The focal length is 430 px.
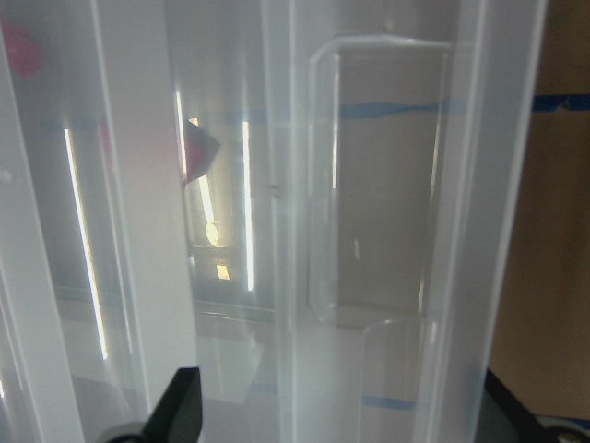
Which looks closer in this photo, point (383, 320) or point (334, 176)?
point (334, 176)

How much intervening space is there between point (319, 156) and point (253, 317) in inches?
5.76

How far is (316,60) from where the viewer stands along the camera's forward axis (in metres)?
0.284

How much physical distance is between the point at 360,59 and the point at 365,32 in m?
0.016

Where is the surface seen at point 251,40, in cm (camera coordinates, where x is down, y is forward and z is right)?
(-12.0, 28.8, -3.3)

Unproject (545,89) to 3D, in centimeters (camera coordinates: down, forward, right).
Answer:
(-8.0, 26.2, 15.1)

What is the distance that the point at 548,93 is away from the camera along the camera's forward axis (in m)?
0.262

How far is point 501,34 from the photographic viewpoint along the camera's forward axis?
25.7 centimetres

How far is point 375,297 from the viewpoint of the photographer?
32.7 cm

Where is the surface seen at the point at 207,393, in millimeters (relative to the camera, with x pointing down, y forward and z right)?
(159, 387, -84)

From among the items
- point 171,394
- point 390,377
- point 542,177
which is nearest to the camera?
point 171,394

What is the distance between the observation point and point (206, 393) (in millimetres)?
387

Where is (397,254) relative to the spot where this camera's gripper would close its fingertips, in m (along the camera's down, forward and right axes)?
(-0.034, 0.154, 0.061)

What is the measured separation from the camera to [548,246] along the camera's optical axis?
291 mm

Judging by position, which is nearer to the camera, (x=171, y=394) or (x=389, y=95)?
(x=171, y=394)

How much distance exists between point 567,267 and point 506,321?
0.057 m

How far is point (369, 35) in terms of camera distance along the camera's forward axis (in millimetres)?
274

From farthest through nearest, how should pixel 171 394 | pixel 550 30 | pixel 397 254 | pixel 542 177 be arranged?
pixel 397 254, pixel 542 177, pixel 550 30, pixel 171 394

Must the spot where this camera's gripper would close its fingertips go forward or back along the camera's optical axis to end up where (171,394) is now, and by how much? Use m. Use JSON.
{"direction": "back", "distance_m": 0.034}

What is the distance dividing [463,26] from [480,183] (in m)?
0.100

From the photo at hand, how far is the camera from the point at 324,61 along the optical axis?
283 millimetres

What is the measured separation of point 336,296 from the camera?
33.3 centimetres

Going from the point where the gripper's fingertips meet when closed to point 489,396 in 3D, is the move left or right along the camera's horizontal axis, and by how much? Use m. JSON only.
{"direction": "right", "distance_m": 0.044}

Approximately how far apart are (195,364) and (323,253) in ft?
0.527

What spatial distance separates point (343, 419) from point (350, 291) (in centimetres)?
12.3

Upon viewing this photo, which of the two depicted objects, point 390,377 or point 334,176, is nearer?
point 334,176

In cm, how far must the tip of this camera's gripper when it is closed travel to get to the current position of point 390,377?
20.7
